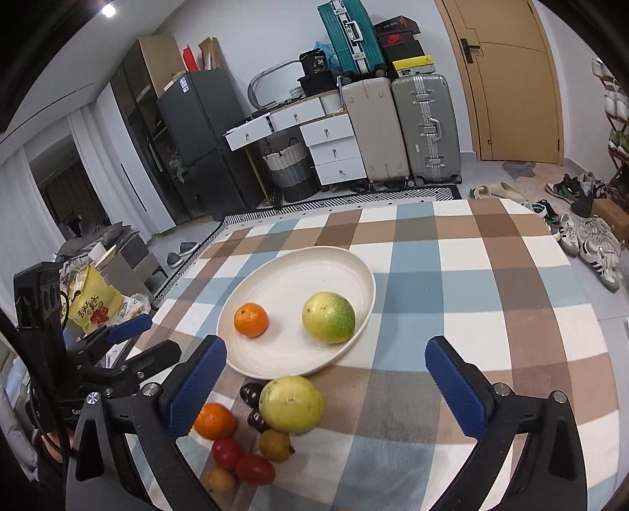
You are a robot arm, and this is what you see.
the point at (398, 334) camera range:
8.8 inches
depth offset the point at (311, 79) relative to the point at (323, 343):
39.0 inches
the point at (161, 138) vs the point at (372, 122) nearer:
The point at (372, 122)
